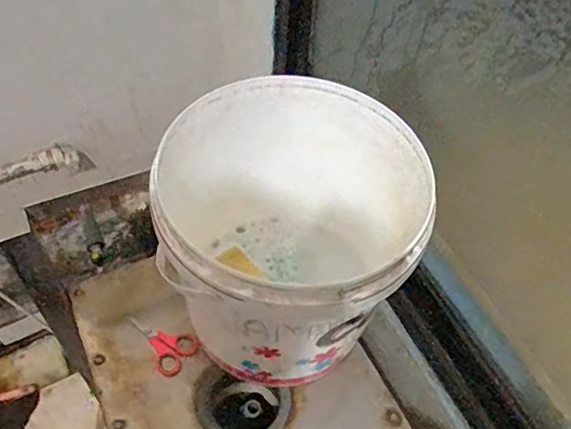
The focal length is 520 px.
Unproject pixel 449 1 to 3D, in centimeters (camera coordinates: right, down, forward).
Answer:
(16.4, -21.3, 52.2)

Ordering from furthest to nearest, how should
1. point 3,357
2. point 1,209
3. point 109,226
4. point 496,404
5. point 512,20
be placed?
point 3,357
point 109,226
point 1,209
point 496,404
point 512,20

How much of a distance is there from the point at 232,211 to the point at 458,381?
16.10 inches

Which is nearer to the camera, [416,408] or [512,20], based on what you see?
[512,20]

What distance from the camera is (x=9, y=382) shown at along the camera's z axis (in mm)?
1464

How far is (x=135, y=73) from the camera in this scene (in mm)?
1094

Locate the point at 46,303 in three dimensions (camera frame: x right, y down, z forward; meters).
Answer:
(-0.625, 0.232, 1.362)

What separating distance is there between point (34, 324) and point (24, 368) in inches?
6.88

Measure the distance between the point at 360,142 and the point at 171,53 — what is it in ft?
2.12

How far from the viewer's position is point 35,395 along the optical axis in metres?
1.34

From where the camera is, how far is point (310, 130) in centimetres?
72.1

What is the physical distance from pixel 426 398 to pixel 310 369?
21.5 cm

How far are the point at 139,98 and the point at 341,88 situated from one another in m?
0.64

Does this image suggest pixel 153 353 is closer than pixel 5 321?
Yes

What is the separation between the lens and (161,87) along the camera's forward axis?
118.9 cm

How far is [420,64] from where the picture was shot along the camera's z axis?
0.60 meters

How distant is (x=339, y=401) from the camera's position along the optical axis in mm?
728

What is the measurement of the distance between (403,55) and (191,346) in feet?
1.59

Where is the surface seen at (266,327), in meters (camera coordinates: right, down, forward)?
(-0.021, 0.121, 0.559)

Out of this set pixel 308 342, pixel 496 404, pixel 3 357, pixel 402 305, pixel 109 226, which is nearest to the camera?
pixel 308 342

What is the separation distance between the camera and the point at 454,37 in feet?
1.76

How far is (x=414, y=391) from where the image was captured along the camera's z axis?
79.3 centimetres

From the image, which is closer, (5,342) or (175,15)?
(175,15)
